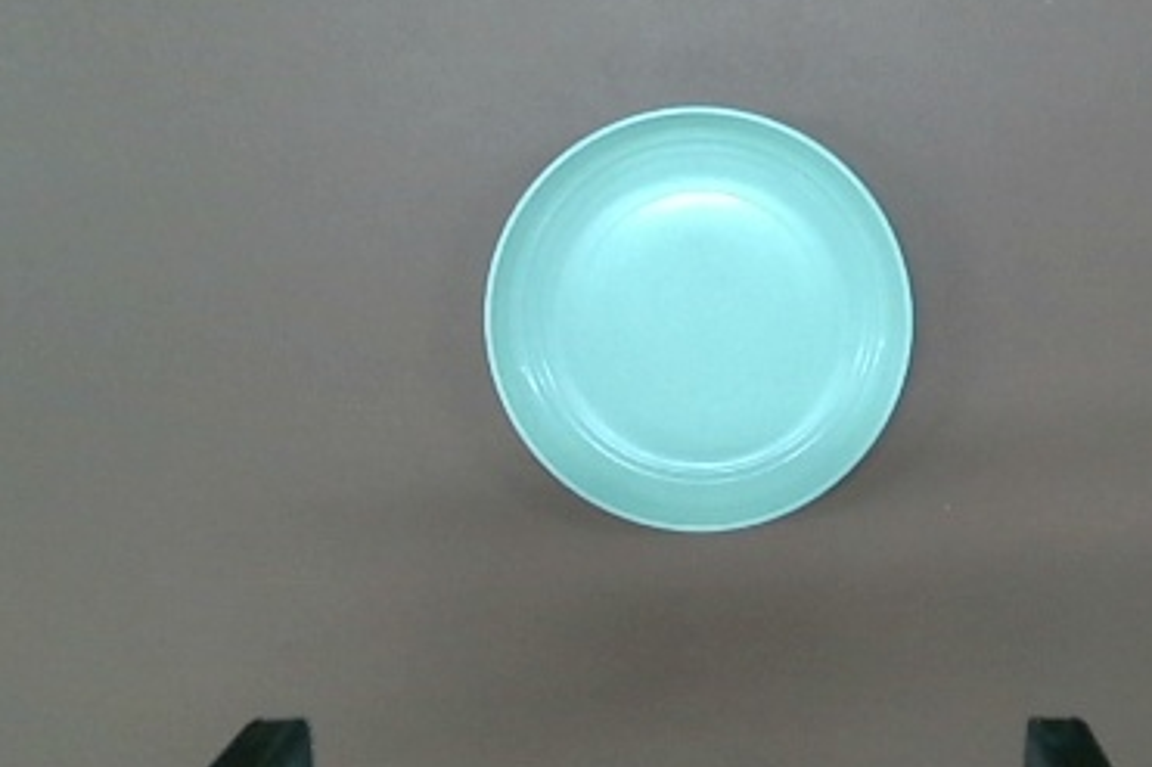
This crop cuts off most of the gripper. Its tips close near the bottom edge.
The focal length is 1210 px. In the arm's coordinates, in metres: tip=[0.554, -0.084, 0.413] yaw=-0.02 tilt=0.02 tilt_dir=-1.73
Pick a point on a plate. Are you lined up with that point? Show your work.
Plate: at (700, 290)
Where the gripper would land: (730, 326)
Offset right in the image ≈ -0.014 m
Offset up in the image ≈ 0.018 m
Image right, in the arm's axes = (cos(yaw), sin(yaw)) = (cos(-0.02), sin(-0.02)) = (1.000, -0.020)
Image up, in the arm's axes = (-sin(yaw), cos(yaw)) = (0.020, 1.000)
Move = offset right × image right + offset up × image up = -0.014 × (1.000, -0.020) + 0.018 × (0.020, 1.000) = (-0.014, 0.018) m
Goal = tip + move = (0.554, -0.084) + (-0.014, 0.018) = (0.540, -0.066) m
Length of the move = √((-0.014)² + 0.018²) = 0.023 m
Lined up (within 0.02 m)? 0.023 ≥ 0.02, so no
